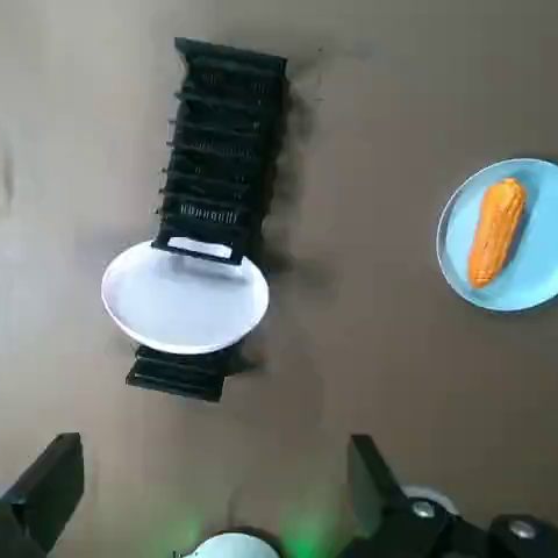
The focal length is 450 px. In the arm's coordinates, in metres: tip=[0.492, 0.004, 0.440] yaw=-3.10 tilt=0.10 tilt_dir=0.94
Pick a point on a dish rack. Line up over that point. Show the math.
Dish rack: pixel (216, 192)
Going straight down, the gripper lands at: (259, 256)
Gap right in the image ≈ -0.049 m
Gap up in the image ≈ 0.083 m
Image right, in the arm's axes = (cos(yaw), sin(yaw)) = (cos(-3.10), sin(-3.10)) = (-0.999, -0.042)
Image up, in the arm's axes = (-sin(yaw), cos(yaw)) = (0.042, -0.999)
Move = gap right · image right + gap up · image up = -0.049 · (-0.999, -0.042) + 0.083 · (0.042, -0.999) = (0.052, -0.081) m
Target = tip + move = (0.492, 0.004) + (0.052, -0.081) = (0.544, -0.077) m
Length of the move = √(0.052² + (-0.081)²) = 0.096 m
Lined up already (within 0.02 m)? 0.096 ≥ 0.02, so no
